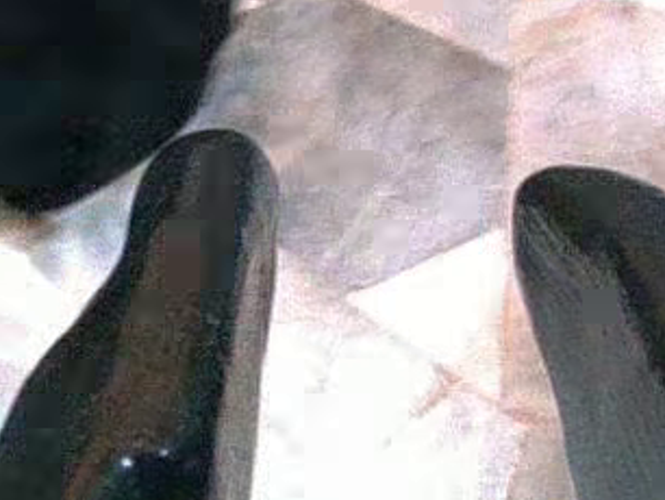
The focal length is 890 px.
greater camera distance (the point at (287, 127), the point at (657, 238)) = point at (287, 127)
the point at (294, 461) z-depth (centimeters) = 86.8
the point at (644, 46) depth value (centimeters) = 90.1
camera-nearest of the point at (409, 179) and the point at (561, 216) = point at (561, 216)
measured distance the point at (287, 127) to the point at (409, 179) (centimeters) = 18.0
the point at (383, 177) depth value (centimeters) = 94.8
